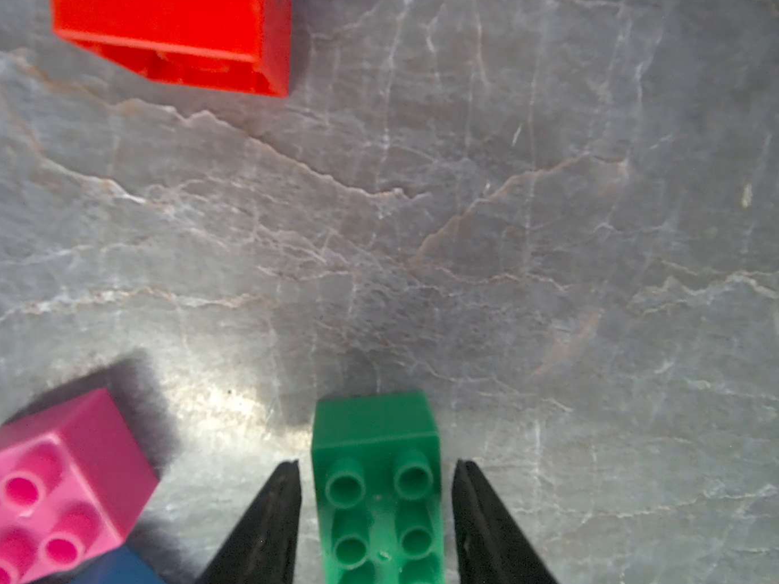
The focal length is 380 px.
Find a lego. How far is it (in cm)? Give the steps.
Pixel: (376, 436)
Opposite edges: (318, 511), (440, 504)
Size in the image = sqrt((440 - 318)**2 + (511 - 504)**2) = 122 px
Real size ~ 2.9 cm
Depth = focal length * real size / size in the image = 380 * 2.9 / 122 = 9.0 cm
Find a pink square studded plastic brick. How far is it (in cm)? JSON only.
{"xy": [43, 495], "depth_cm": 8.4}
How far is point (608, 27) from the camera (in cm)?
9.4
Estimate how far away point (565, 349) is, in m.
0.11
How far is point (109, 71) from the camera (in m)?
0.09
